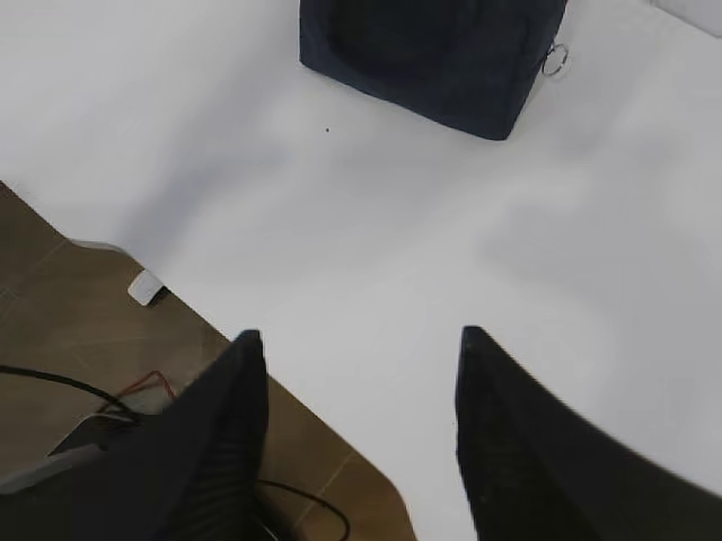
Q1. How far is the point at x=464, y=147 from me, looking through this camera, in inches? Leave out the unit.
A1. 21.6

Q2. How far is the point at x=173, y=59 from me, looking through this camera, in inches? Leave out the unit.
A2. 23.1

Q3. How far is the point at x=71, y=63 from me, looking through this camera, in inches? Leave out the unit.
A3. 23.1

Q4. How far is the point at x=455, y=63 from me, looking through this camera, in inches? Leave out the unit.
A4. 18.9

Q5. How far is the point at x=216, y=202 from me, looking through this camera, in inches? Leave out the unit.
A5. 20.5

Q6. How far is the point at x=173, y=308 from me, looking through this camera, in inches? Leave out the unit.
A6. 46.6

